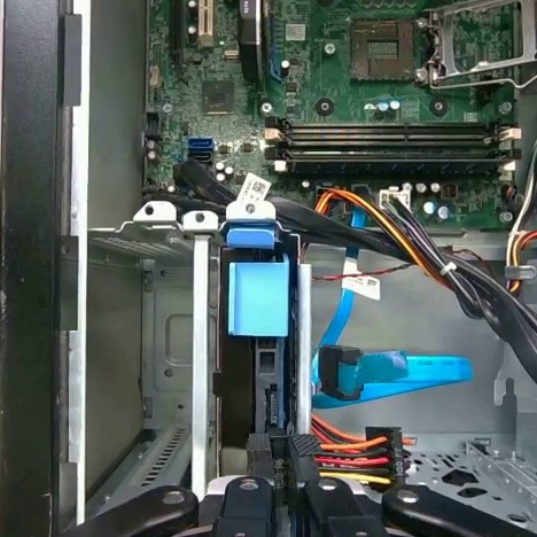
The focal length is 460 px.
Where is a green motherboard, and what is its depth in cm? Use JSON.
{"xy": [339, 77], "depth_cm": 30.3}
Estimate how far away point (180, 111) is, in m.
0.305
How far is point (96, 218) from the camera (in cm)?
21.9
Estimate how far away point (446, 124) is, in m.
0.293
